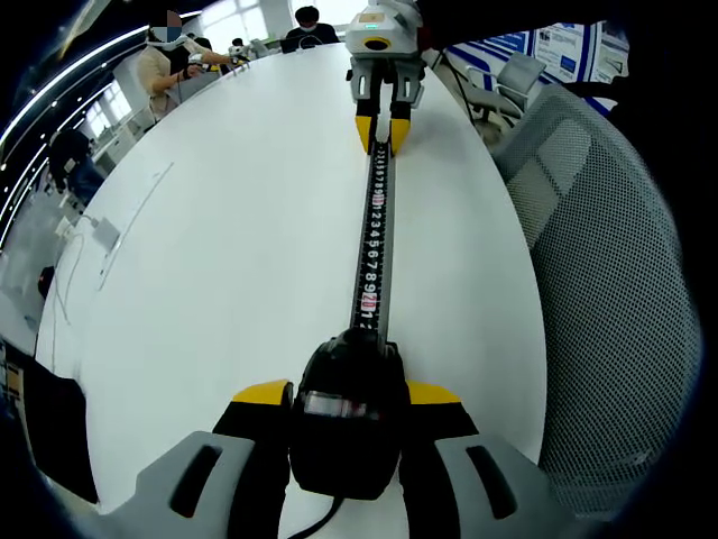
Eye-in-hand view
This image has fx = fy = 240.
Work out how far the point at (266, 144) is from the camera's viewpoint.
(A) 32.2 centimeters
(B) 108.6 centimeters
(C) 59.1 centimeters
(A)

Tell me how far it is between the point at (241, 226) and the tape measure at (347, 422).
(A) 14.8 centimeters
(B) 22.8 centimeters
(B)

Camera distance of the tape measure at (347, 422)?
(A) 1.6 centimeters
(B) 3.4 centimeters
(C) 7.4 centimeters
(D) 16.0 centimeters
(C)

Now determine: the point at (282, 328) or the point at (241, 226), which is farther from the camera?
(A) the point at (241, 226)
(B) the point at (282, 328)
(A)

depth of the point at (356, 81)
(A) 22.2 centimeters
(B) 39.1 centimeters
(A)

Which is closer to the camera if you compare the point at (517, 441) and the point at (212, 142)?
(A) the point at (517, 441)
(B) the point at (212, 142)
(A)

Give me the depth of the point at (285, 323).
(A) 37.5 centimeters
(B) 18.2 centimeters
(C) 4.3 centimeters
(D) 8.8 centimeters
(B)

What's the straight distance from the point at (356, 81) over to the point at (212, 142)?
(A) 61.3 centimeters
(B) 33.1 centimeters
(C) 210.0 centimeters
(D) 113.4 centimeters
(B)

